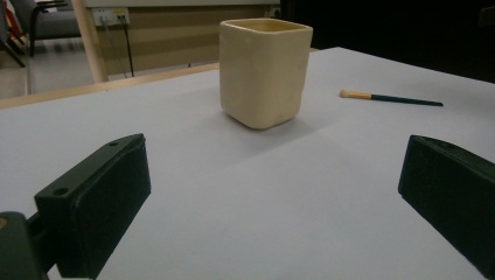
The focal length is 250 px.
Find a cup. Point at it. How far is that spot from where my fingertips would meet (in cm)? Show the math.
Where the fingertips would meet: at (270, 144), depth ~ 11.2 cm
Cup: at (265, 43), depth ~ 24.1 cm
Forward = object depth - fingertip depth = 24.1 - 11.2 = 12.9 cm
Right of the fingertips ~ 0.7 cm
Down from the fingertips ~ -9.4 cm
Total distance = sqrt(forward**2 + right**2 + down**2) = sqrt(12.9**2 + 0.7**2 + (-9.4)**2) = 16.0 cm
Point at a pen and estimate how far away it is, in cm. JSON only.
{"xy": [353, 95], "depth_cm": 40.1}
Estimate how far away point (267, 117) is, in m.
0.287
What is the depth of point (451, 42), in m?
0.927
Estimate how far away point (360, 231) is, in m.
0.188
